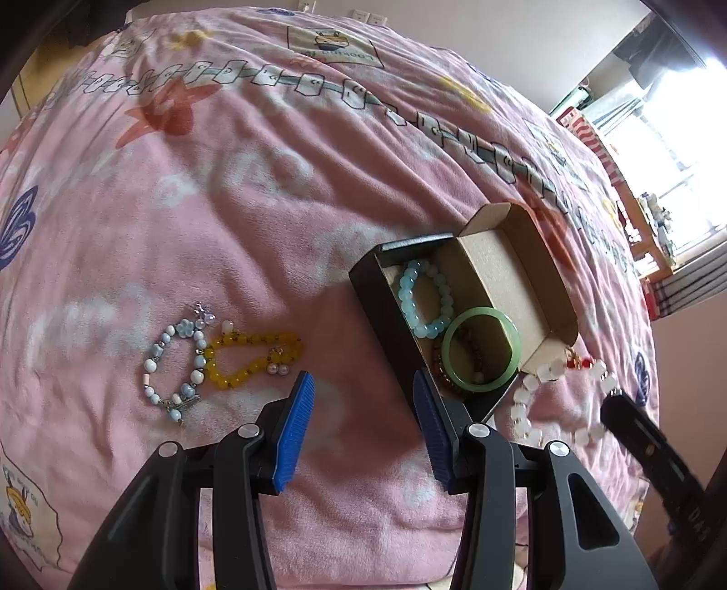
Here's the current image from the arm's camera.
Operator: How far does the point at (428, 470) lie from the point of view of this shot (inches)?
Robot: roughly 7.9 inches
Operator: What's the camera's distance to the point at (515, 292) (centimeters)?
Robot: roughly 25.5 centimeters
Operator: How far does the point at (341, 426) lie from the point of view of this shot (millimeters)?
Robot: roughly 193 millimeters
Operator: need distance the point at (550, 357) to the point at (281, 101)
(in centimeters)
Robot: roughly 41.1 centimeters
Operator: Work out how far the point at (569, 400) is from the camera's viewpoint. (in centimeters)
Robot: roughly 26.1 centimeters
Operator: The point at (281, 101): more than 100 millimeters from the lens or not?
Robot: yes
